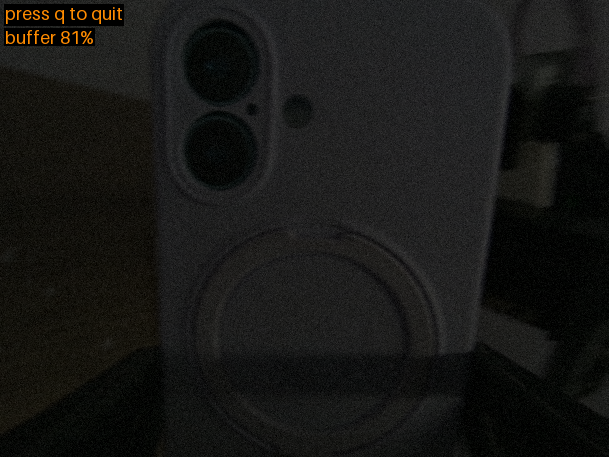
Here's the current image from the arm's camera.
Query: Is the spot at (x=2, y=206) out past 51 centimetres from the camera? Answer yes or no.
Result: no
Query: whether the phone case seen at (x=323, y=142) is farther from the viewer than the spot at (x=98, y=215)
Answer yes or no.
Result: no
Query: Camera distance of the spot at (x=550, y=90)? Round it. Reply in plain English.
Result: The camera is 14 centimetres from the spot at (x=550, y=90).
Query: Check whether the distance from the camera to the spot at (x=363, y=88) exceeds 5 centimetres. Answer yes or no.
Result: yes
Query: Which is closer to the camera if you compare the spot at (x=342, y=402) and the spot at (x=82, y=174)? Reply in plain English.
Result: Should be the spot at (x=342, y=402).
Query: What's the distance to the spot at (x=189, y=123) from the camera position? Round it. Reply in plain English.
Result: Its depth is about 8 centimetres.
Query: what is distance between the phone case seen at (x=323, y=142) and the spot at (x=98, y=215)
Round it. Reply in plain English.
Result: 41 centimetres or so.
